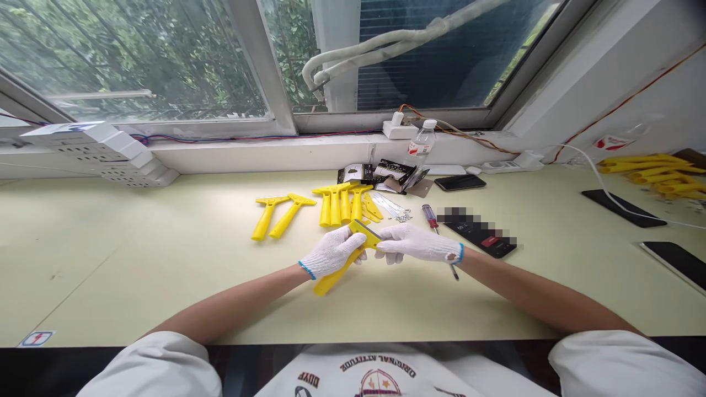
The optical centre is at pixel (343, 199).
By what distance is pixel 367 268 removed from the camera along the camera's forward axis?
15.44 inches

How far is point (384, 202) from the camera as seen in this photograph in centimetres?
52.1

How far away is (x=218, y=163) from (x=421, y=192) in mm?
710

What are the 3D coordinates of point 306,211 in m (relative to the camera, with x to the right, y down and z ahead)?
(-0.108, 0.046, 0.513)

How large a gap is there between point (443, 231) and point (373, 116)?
51.6cm

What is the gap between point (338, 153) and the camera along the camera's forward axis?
57.7 cm

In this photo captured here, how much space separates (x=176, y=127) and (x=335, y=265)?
0.750 metres

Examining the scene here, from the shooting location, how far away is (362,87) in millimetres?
1138

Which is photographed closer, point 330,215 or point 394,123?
point 330,215

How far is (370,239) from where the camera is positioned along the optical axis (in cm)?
33.9

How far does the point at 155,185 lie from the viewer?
619 millimetres

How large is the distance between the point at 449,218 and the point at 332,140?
464mm

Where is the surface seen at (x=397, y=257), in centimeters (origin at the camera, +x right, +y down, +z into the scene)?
(10.5, 15.0, 34.2)

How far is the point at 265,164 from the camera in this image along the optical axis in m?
0.627

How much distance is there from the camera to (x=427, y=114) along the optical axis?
586mm

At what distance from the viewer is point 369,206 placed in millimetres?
509

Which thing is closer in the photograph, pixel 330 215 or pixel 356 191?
pixel 330 215

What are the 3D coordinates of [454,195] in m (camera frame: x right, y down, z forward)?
(0.348, -0.015, 0.548)

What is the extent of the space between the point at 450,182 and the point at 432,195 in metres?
0.178

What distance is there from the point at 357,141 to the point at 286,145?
0.224m
